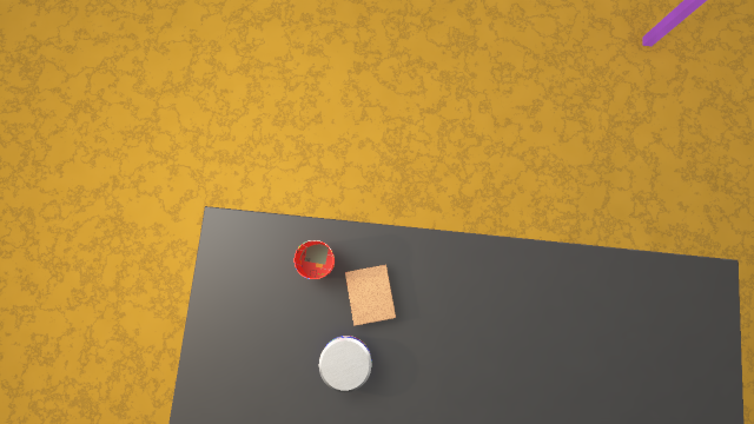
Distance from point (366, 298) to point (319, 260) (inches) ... 4.1 inches
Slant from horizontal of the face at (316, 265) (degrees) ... 0 degrees
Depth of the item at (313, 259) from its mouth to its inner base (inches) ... 2.0 inches
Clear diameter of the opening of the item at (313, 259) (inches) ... 2.4 inches
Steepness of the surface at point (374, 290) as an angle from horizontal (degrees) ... 0 degrees
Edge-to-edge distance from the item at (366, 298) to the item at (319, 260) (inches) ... 0.9 inches
